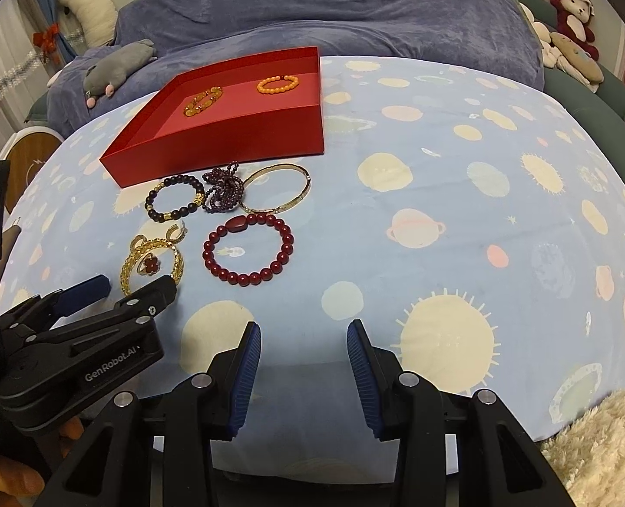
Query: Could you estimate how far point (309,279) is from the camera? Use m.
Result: 0.167m
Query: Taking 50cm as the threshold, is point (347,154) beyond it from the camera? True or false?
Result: False
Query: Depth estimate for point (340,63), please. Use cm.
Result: 39.0cm
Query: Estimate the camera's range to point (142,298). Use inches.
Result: 4.9in
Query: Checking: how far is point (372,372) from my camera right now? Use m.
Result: 0.084m
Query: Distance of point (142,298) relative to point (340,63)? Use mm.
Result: 473mm
